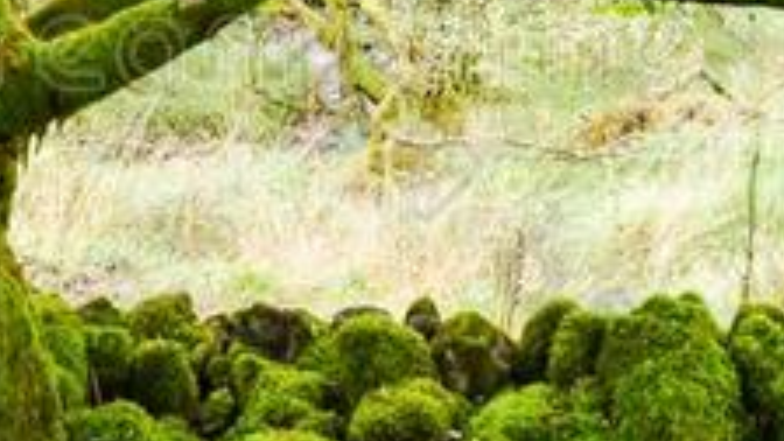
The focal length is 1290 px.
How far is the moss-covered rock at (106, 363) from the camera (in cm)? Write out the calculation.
Edges: (109, 325), (109, 401)
Real size ≈ 23.9 cm
Size in the image = 401 - 325 = 76 px
Depth = focal length * real size / size in the image = 1290 * 23.9 / 76 = 405.7 cm
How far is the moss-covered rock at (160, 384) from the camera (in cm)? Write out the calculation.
Edges: (160, 339), (160, 415)
Real size ≈ 23.8 cm
Size in the image = 415 - 339 = 76 px
Depth = focal length * real size / size in the image = 1290 * 23.8 / 76 = 404.0 cm
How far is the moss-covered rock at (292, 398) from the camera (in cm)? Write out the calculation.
Edges: (235, 421), (336, 421)
Real size ≈ 30.3 cm
Size in the image = 336 - 235 = 101 px
Depth = focal length * real size / size in the image = 1290 * 30.3 / 101 = 387.0 cm
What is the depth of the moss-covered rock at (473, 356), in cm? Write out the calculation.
Edges: (472, 311), (472, 401)
Real size ≈ 28.5 cm
Size in the image = 401 - 311 = 90 px
Depth = focal length * real size / size in the image = 1290 * 28.5 / 90 = 408.5 cm
